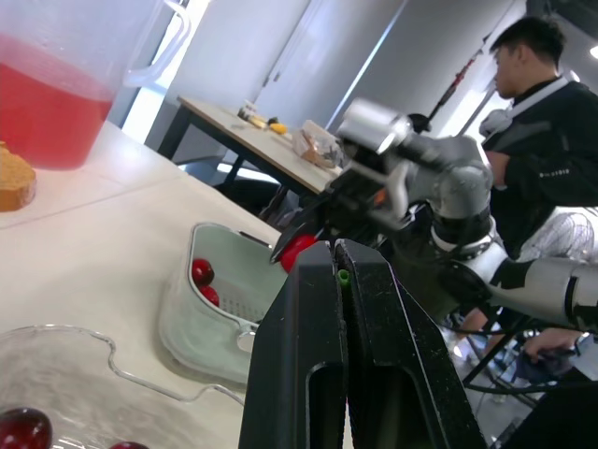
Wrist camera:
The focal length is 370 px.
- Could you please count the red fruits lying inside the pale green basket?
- There are two red fruits lying inside the basket.
- camera to the spot seen at <343, 276> distance pls
Roughly is fine. Use a full sentence.
- The camera sees the spot seen at <343, 276> at a depth of 3 inches.
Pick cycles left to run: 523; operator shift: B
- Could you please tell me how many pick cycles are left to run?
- There are 523 pick cycles left to run.
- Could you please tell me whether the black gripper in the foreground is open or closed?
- The gripper is closed, or very nearly so.
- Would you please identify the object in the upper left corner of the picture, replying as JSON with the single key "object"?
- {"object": "clear pitcher of red liquid"}
